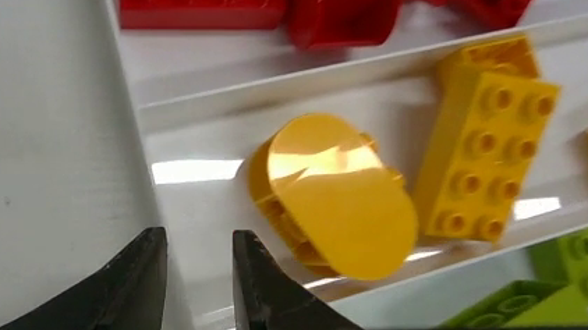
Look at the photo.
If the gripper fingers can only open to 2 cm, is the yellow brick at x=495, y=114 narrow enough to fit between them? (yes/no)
no
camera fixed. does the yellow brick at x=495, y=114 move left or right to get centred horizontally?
left
